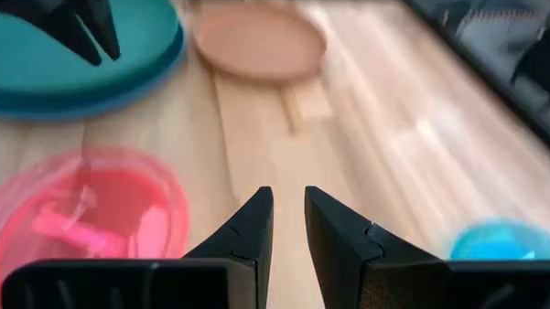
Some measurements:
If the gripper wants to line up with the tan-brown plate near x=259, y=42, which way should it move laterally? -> left
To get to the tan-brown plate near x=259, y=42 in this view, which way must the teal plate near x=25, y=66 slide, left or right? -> right
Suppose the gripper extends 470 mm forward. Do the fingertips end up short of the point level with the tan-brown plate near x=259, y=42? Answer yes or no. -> no
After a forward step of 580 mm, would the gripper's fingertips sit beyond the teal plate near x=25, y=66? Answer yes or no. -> yes
